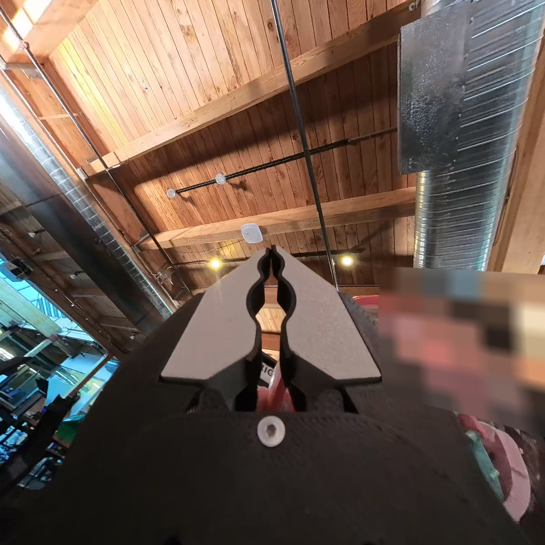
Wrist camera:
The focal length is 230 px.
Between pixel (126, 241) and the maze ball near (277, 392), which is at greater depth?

pixel (126, 241)

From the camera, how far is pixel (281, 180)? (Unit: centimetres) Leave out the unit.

266.3

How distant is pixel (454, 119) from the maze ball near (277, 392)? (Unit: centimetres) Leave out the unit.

170.2

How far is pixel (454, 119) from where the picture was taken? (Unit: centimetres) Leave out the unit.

122.3

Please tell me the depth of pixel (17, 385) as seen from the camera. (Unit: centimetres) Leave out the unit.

467.8

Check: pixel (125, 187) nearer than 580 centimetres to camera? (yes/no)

Yes.

